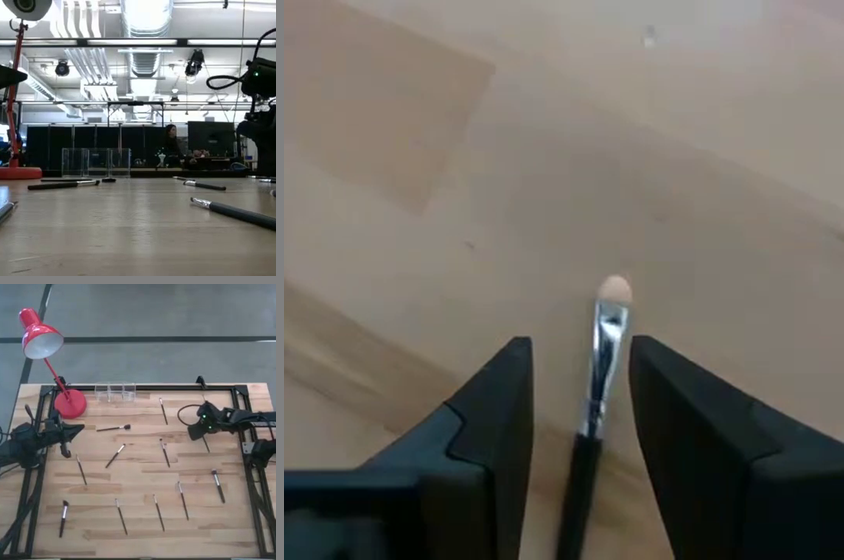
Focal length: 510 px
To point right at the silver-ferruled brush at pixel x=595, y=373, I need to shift 0.1 inches to the right and 0.4 inches down.
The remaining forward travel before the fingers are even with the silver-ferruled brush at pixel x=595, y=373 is 0.4 inches.
